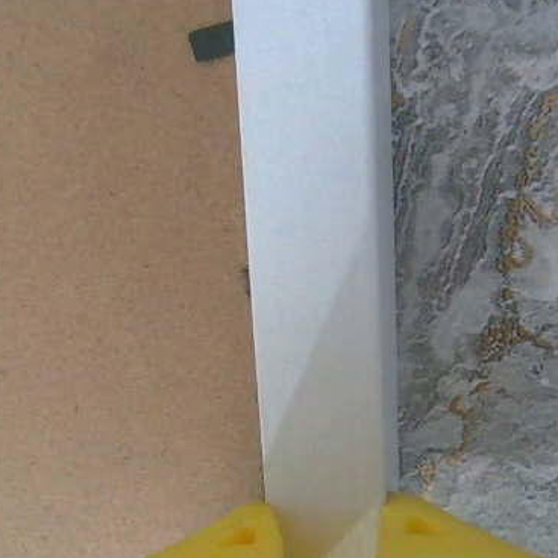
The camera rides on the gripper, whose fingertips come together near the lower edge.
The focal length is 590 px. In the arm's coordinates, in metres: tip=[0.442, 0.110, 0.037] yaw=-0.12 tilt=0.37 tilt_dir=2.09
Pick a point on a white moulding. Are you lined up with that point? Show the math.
White moulding: pixel (310, 2)
Going straight down, the gripper lands at: (327, 534)
Error right in the image ≈ -0.001 m
Error up in the image ≈ 0.080 m
Image right, in the arm's axes = (cos(yaw), sin(yaw)) = (cos(-0.12), sin(-0.12)) = (0.993, -0.120)
Image up, in the arm's axes = (-sin(yaw), cos(yaw)) = (0.120, 0.993)
Move = error right * image right + error up * image up = -0.001 * (0.993, -0.120) + 0.080 * (0.120, 0.993) = (0.009, 0.080) m
Target = tip + move = (0.442, 0.110) + (0.009, 0.080) = (0.451, 0.190) m
Length of the move = sqrt(0.009^2 + 0.080^2) = 0.081 m
Lined up (within 0.02 m)? 0.081 >= 0.02, so no
